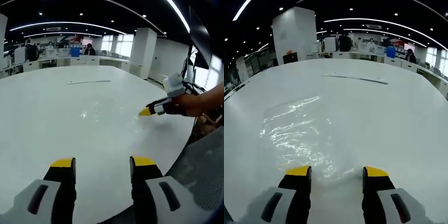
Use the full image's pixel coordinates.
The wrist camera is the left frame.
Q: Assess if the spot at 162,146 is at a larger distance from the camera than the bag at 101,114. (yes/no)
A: No.
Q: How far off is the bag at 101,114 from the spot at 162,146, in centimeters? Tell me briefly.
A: Taking depth into account, the spot at 162,146 and the bag at 101,114 are 23.0 centimeters apart.
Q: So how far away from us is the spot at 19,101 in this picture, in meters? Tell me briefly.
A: The camera sees the spot at 19,101 at a depth of 0.310 meters.
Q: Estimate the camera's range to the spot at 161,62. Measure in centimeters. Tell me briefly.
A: Seen from the camera, the spot at 161,62 lies at a depth of 415.3 centimeters.
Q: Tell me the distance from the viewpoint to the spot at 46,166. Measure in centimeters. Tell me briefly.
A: From the lens, the spot at 46,166 is about 15.4 centimeters away.
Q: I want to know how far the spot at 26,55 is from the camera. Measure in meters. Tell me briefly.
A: The range from the camera to the spot at 26,55 is 1.206 meters.
